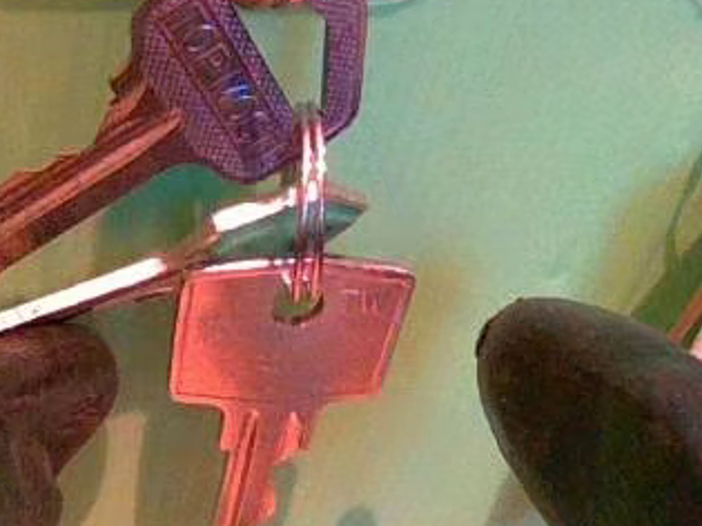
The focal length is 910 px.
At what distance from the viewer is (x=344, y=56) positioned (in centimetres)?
9.0

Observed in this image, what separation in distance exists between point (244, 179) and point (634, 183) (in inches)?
2.73

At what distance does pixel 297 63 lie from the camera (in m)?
0.097

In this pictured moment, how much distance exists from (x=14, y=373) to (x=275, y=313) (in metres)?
0.029

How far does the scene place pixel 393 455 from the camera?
0.501ft

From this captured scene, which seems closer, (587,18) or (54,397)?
(54,397)

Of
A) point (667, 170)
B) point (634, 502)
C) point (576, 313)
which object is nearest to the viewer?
point (634, 502)

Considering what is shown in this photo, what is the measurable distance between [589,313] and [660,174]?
4.6 centimetres

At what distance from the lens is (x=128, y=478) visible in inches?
4.99

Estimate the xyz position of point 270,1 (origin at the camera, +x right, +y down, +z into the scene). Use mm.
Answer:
(-7, -24, 83)

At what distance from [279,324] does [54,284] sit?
26 millimetres

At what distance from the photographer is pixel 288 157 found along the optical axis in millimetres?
92

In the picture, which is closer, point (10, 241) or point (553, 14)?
point (10, 241)

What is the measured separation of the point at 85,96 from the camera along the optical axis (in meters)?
0.090

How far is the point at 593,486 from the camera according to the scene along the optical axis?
0.087m

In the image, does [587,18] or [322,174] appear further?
[587,18]

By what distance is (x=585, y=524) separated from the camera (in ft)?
0.294

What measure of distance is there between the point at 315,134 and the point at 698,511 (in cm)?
4.8

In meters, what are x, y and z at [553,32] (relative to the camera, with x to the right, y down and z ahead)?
(0.025, -0.029, 0.116)

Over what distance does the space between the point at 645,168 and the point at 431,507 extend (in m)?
0.072

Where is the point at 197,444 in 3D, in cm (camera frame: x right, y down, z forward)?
(-2.2, 2.6, 12.9)

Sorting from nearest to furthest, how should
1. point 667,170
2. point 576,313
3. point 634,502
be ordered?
point 634,502 → point 576,313 → point 667,170

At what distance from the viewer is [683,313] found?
157 mm
